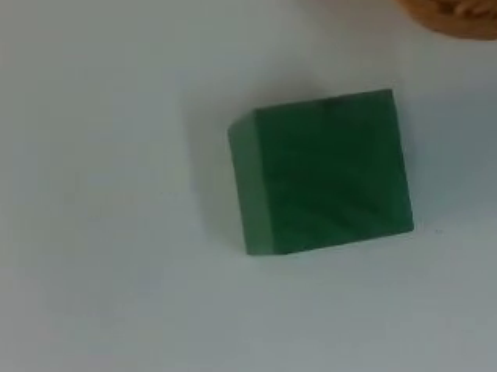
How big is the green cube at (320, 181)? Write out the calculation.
Actual size ≈ 4.8 cm
Endpoints: (308, 101), (331, 246)
Size in the image = √((331 − 308)² + (246 − 101)²) = 147 px
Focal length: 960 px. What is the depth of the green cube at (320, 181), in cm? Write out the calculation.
Depth = focal length × actual size ÷ size in the image = 960 × 4.8 ÷ 147 = 31.3 cm
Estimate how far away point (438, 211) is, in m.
0.371
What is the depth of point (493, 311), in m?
0.373
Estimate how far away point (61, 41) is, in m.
0.348
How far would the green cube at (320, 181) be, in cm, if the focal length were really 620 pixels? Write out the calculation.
Depth = focal length × actual size ÷ size in the image = 620 × 4.8 ÷ 147 = 20.2 cm
